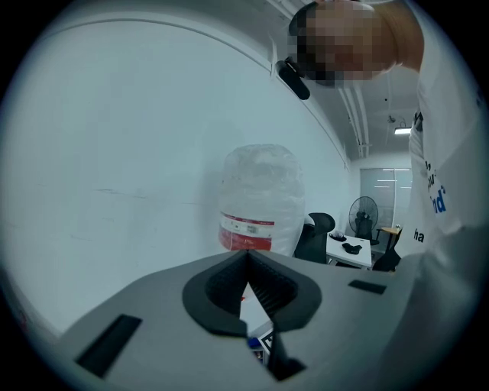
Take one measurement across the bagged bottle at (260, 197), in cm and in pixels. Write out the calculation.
Actual span ≈ 21.7 cm
Edges: (220, 194), (304, 202)
Apparent span = √((304 - 220)² + (202 - 194)²) = 84 px
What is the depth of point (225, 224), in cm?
29.7
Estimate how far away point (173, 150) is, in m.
0.329
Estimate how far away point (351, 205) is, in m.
2.812
